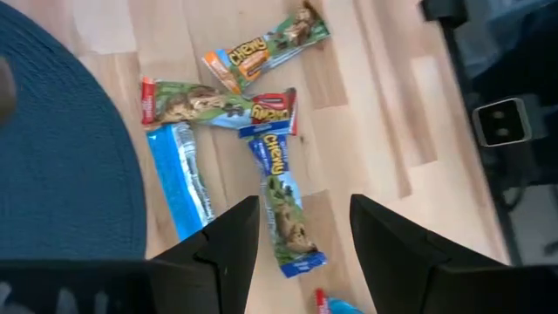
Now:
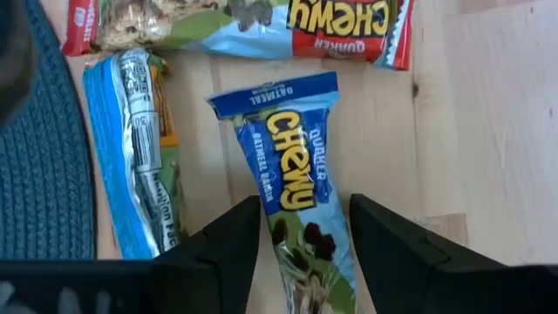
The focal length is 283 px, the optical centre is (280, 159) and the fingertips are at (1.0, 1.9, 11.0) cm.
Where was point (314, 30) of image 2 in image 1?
[260, 119]
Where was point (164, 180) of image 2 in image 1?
[201, 181]
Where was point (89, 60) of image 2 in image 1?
[150, 126]
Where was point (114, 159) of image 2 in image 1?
[175, 173]
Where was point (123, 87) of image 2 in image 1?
[180, 139]
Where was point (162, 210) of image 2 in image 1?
[204, 196]
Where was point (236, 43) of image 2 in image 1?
[226, 122]
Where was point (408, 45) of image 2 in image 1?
[297, 124]
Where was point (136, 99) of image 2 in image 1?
[188, 145]
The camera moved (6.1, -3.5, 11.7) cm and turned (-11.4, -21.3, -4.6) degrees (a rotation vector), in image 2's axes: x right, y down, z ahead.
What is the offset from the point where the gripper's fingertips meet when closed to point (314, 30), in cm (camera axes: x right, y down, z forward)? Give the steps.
In image 1: (260, 119)
Lens distortion: small
Without the rotation = (260, 119) rotated by (11.4, 21.3, 4.6) degrees = (376, 58)
Shift in x = 376 - 314 = 62 px
Pixels from centre = 376 - 280 = 96 px
Depth = (focal length × move right - pixels from centre × move ahead) / shift = (283 × 6.1 - 96 × 11.7) / 62 = (1726.3 - 1123.2) / 62 = 603.1 / 62 = 9.7 cm
Right of the camera = (x - centre x) × depth / focal length = (314 - 280) × 9.7 / 283 = 1.2 cm
Down from the camera = (y - centre y) × depth / focal length = (30 - 159) × 9.7 / 283 = -4.4 cm
Offset = (right, down, depth) - fingertips = (1.2, -4.4, 9.7) - (1.0, 1.9, 11.0) = (0.2, -6.3, -1.3) cm
Would closing now pinch that exact spot? no
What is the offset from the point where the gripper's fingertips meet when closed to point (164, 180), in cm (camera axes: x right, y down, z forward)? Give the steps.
In image 1: (201, 181)
Lens distortion: small
Without the rotation = (201, 181) rotated by (11.4, 21.3, 4.6) degrees = (309, 122)
Shift in x = 309 - 164 = 145 px
Pixels from centre = 309 - 280 = 29 px
Depth = (focal length × move right - pixels from centre × move ahead) / shift = (283 × 6.1 - 29 × 11.7) / 145 = (1726.3 - 339.3) / 145 = 1387 / 145 = 9.6 cm
Right of the camera = (x - centre x) × depth / focal length = (164 - 280) × 9.6 / 283 = -3.9 cm
Down from the camera = (y - centre y) × depth / focal length = (180 - 159) × 9.6 / 283 = 0.7 cm
Offset = (right, down, depth) - fingertips = (-3.9, 0.7, 9.6) - (1.0, 1.9, 11.0) = (-4.9, -1.2, -1.4) cm
Would closing now pinch that exact spot? maybe
